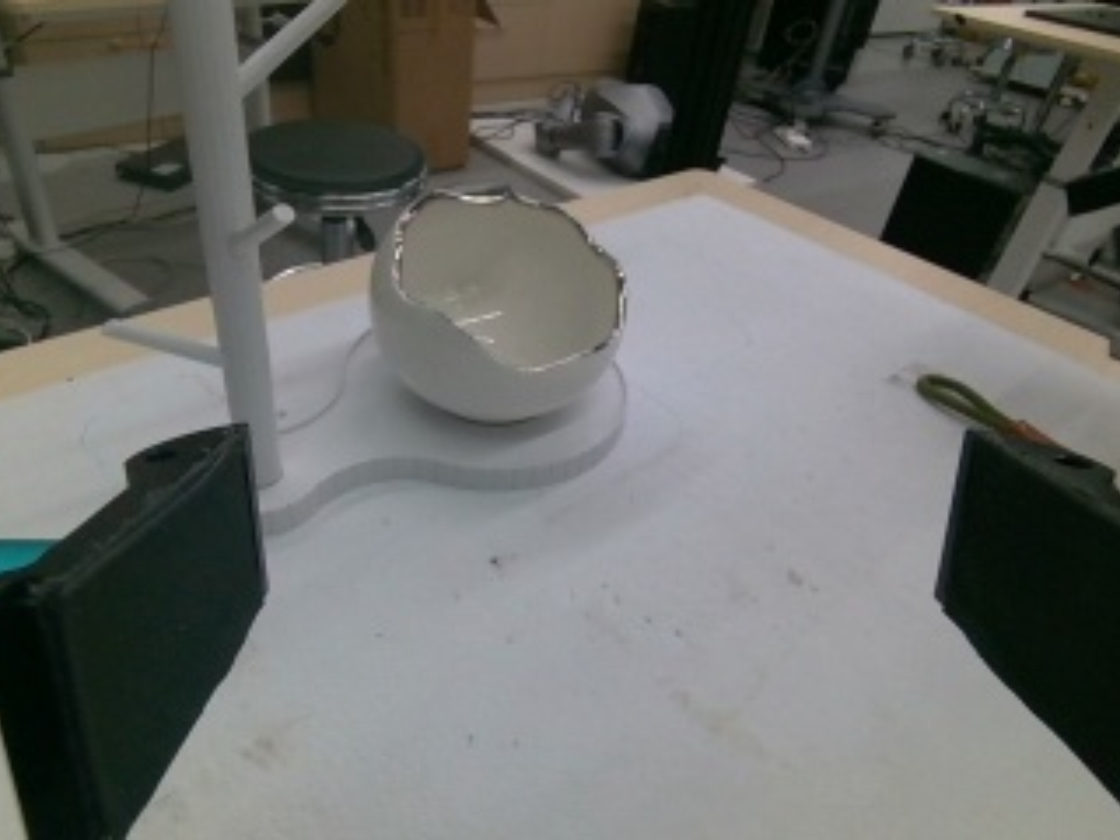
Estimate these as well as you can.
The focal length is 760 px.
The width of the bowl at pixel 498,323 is 131 mm.
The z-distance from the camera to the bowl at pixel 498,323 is 450 mm.
